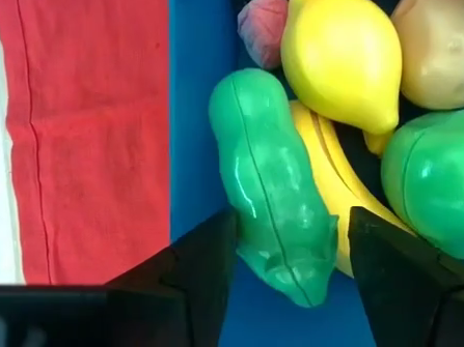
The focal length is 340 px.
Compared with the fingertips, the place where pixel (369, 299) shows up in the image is lower.
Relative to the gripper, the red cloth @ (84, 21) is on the left.
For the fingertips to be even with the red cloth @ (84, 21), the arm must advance 10 centimetres.
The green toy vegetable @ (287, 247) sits 1 centimetre from the gripper's fingertips.
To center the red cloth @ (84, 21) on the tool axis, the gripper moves 11 centimetres left and 7 centimetres up.
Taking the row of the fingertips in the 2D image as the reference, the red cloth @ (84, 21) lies above it.
